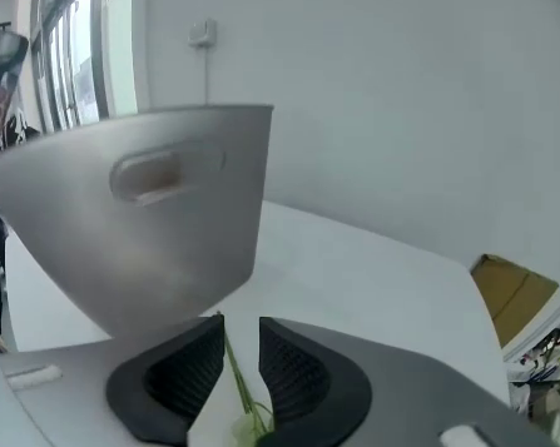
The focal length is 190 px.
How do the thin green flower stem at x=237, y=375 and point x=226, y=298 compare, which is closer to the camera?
That would be the thin green flower stem at x=237, y=375.
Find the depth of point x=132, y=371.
43 mm, roughly.
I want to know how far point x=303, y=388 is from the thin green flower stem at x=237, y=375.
It comes to 134 mm.
